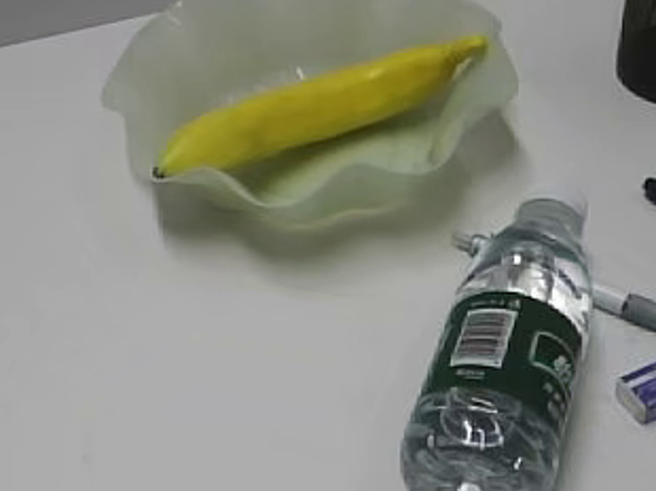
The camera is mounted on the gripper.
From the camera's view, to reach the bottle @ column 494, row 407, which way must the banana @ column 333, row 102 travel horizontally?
right

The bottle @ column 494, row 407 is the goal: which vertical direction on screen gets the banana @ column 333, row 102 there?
down

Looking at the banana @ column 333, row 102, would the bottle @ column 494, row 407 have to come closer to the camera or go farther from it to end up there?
farther

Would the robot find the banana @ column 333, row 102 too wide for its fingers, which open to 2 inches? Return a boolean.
False

